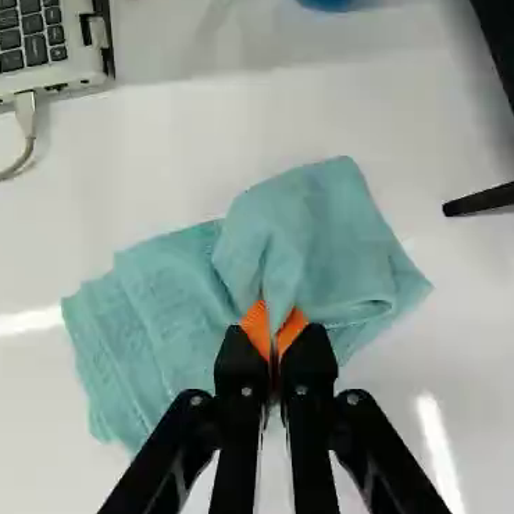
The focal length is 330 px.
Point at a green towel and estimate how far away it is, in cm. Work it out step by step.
Pixel: (336, 254)
Edges: (82, 381), (389, 231)
Size in the image = sqrt((389 - 82)^2 + (381 - 231)^2) = 342 px
Real size ≈ 20.6 cm
Distance from the camera = focal length * real size / size in the image = 330 * 20.6 / 342 = 19.9 cm
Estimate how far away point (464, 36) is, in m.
0.278
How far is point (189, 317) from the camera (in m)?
0.196
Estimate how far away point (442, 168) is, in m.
0.255
